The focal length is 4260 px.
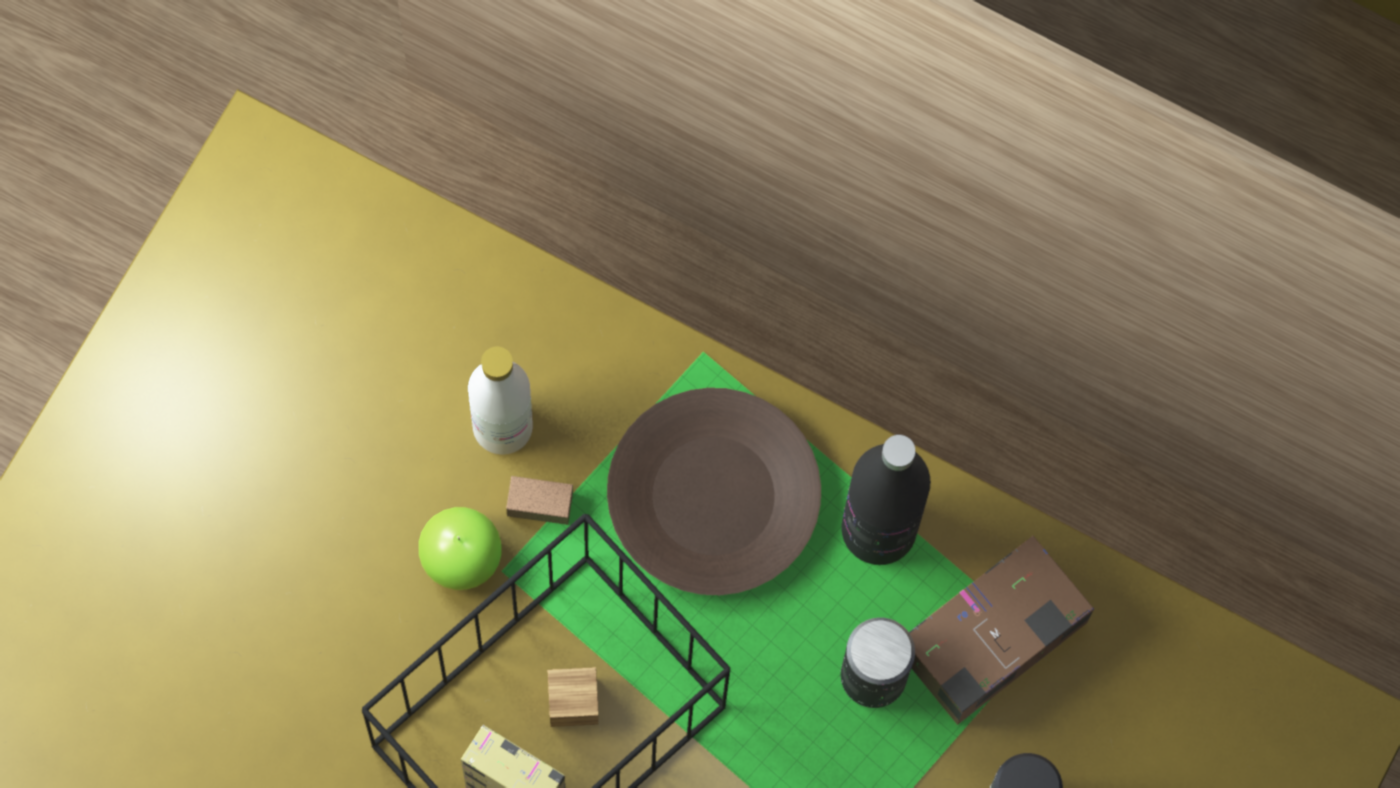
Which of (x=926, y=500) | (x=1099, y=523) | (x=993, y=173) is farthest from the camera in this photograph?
(x=1099, y=523)

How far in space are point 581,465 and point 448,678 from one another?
0.838ft

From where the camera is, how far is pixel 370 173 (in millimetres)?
4344

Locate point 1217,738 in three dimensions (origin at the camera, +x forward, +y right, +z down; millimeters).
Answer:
(4203, 511, 340)

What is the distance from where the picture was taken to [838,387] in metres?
5.051

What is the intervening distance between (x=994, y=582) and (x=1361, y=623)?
951mm

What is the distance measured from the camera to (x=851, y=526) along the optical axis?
4.164 metres

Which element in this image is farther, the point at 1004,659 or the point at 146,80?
the point at 146,80

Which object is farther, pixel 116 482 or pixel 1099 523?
pixel 1099 523

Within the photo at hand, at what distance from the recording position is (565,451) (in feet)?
14.006

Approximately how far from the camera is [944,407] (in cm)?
504.7

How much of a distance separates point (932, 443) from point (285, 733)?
1124 millimetres

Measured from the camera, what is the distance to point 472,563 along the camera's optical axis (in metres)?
4.166

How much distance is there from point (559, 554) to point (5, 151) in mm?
1201

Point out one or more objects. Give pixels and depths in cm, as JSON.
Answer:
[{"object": "plate", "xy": [713, 491], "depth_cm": 425.5}, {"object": "box", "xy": [997, 629], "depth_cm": 416.0}]

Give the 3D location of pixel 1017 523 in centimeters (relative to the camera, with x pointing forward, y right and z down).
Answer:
(425.8, 31.8, 13.0)

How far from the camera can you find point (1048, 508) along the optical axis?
501.6 centimetres

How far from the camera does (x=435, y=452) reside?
4.266 metres
